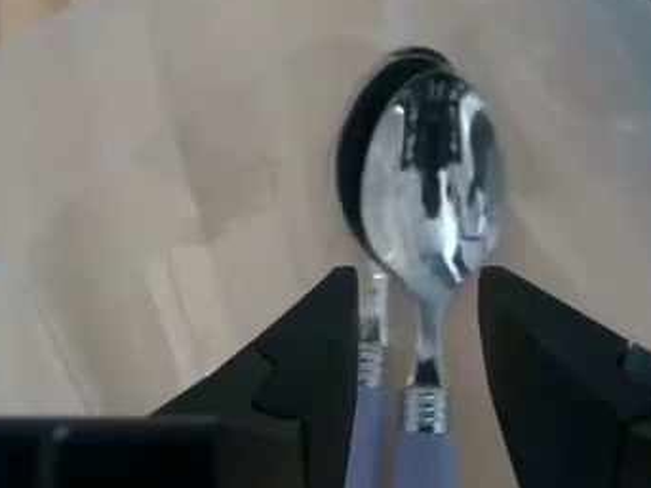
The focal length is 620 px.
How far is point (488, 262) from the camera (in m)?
0.160
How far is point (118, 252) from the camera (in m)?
0.169
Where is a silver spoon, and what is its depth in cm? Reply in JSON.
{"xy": [434, 162], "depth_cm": 14.3}
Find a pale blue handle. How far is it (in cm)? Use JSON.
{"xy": [425, 458], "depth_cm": 13.5}
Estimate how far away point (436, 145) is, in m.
0.144
